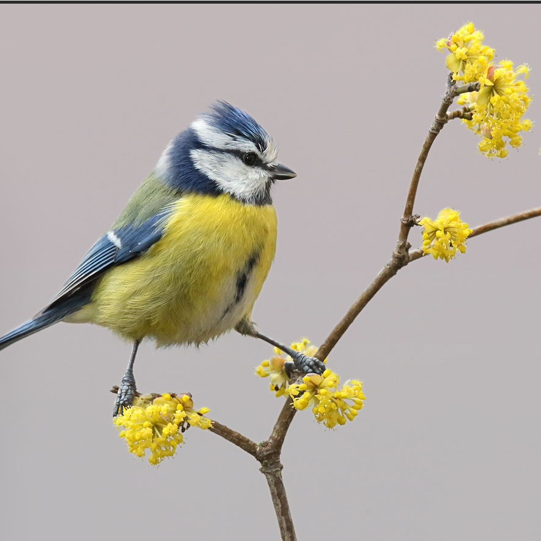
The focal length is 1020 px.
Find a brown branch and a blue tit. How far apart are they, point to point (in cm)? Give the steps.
Brown branch: pixel (424, 155), depth ≈ 23.1 cm
Blue tit: pixel (181, 246), depth ≈ 28.3 cm
Offset in the image plane ≈ 6.5 cm
Depth offset = 28.3 - 23.1 = 5.2 cm
Straight-line distance = sqrt(offset in the image plane^2 + depth offset^2) = sqrt(6.5^2 + 5.2^2) = 8.3 cm
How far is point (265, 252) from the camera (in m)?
0.29
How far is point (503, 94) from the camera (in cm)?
22.7
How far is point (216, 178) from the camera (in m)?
0.29
